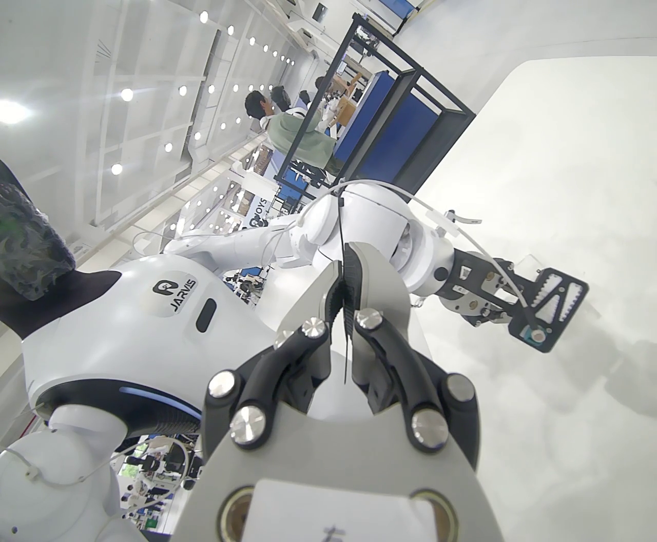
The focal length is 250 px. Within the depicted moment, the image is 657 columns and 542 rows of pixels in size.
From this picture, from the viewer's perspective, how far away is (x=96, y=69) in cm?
248.9

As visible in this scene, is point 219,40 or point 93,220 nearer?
point 93,220

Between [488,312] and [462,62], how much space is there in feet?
10.160

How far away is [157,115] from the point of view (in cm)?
381.1

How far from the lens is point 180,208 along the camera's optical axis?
15.914 feet

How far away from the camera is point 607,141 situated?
344mm

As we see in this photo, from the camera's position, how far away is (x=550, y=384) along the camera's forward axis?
0.294 metres

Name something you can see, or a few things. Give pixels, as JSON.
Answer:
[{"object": "thin black zip tie", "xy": [340, 226]}]

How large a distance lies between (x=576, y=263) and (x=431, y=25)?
17.206 feet

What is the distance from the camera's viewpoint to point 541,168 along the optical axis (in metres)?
0.429

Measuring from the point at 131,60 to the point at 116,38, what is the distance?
360 millimetres

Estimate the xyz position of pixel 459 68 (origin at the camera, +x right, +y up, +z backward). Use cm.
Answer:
(119.4, 192.3, -240.3)

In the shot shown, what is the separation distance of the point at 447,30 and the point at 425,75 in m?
3.196

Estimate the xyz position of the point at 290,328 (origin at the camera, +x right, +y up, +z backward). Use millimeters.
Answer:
(-17, -25, -90)

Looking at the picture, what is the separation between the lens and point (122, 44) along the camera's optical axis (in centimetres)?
261.8

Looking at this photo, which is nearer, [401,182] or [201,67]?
[401,182]

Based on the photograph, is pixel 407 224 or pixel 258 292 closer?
pixel 407 224

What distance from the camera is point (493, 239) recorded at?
461 millimetres
